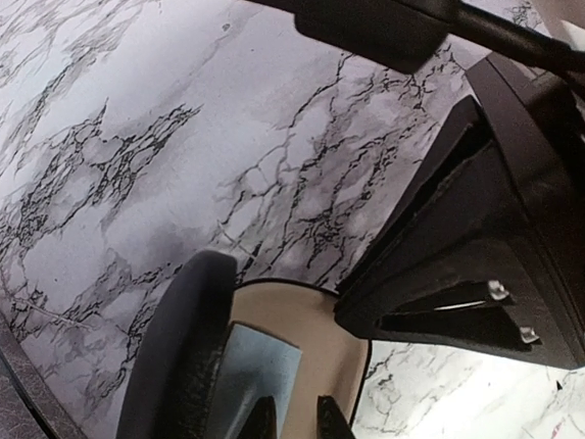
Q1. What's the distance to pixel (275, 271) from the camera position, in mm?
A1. It's 139 millimetres away.

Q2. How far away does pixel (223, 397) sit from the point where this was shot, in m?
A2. Close to 0.106 metres.

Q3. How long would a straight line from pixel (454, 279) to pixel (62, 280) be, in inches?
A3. My estimate is 6.5 inches.

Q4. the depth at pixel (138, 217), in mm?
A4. 147 millimetres.

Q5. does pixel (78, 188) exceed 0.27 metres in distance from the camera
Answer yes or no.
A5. No.

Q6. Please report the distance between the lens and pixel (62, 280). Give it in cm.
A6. About 14.2 centimetres from the camera.

